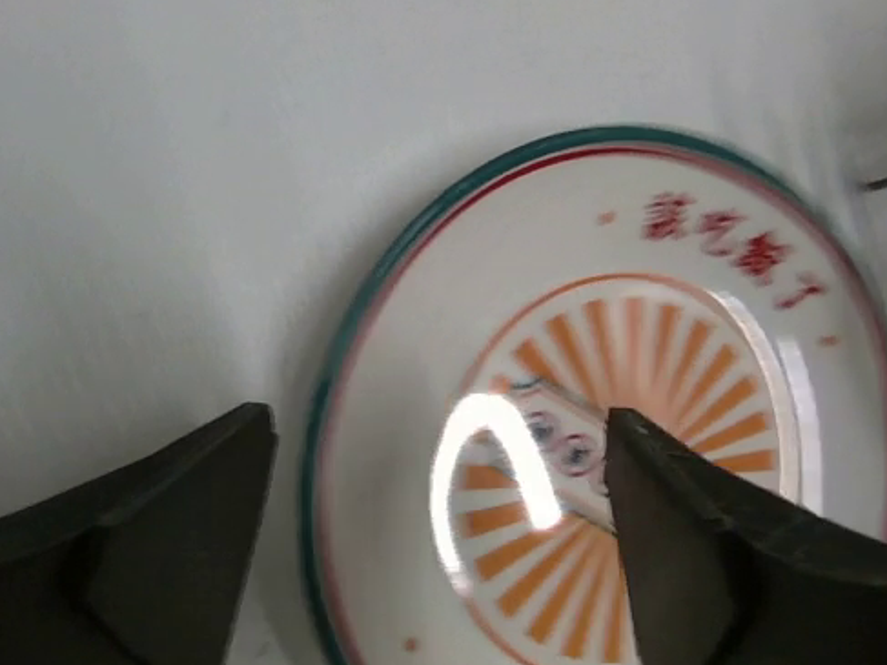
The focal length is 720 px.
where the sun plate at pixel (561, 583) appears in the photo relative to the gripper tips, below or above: Below.
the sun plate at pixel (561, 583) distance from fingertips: 8.2 centimetres.
